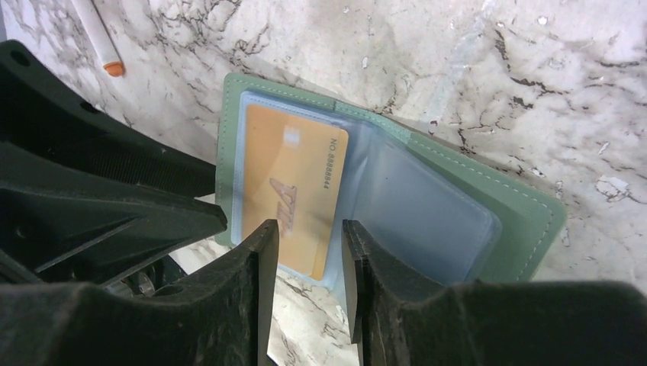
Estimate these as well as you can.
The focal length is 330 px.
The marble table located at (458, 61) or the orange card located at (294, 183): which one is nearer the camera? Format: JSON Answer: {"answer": "marble table"}
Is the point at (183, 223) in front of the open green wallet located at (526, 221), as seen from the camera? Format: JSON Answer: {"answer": false}
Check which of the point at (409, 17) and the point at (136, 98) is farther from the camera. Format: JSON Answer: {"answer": "point at (136, 98)"}
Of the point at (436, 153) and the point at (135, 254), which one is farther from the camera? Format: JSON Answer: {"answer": "point at (135, 254)"}
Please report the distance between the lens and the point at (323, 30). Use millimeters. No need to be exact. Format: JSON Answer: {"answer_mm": 149}
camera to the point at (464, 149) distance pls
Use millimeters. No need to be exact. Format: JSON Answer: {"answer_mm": 128}
